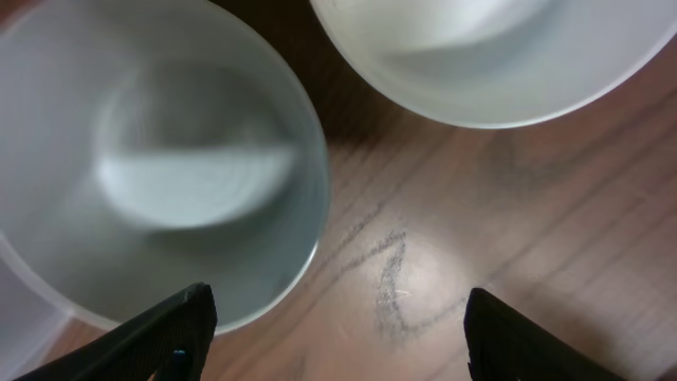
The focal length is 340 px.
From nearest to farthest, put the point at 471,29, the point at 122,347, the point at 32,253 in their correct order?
1. the point at 122,347
2. the point at 32,253
3. the point at 471,29

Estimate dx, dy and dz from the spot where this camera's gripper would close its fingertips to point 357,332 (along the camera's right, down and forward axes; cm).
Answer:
(1.1, 3.9, 8.2)

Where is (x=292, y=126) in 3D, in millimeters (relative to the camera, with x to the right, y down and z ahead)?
(-18, -27, 146)

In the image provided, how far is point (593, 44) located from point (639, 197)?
7.8 centimetres

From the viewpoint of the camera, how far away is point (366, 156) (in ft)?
0.50

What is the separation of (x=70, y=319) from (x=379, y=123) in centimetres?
18.7

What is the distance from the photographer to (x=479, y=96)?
0.437 feet

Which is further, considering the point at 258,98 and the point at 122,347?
the point at 258,98

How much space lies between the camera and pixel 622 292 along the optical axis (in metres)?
0.17

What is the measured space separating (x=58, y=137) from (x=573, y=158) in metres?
0.21

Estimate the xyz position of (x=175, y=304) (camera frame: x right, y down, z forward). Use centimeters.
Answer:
(-3.7, 2.7, 7.9)

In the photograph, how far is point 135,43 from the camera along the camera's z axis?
12.2 centimetres

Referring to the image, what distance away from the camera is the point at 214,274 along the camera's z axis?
0.492 feet

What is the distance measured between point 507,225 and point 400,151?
0.06m

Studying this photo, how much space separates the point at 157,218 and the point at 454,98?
14.0 cm

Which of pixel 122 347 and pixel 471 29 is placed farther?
pixel 471 29

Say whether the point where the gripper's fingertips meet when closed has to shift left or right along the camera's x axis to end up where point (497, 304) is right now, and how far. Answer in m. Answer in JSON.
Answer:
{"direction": "right", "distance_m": 0.038}

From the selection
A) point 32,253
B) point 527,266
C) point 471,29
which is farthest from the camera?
point 527,266

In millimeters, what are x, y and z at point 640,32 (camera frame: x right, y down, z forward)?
(104, -54, 117)

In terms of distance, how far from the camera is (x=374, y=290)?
0.17 m

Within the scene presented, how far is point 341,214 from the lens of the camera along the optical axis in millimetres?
160

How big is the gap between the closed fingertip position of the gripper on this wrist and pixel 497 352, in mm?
41

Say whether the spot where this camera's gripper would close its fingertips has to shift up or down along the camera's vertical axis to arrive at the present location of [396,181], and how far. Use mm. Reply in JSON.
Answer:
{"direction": "up", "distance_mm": 38}

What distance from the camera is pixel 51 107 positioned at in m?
0.12

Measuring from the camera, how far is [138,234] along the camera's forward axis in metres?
0.15

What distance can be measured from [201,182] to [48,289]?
0.216ft
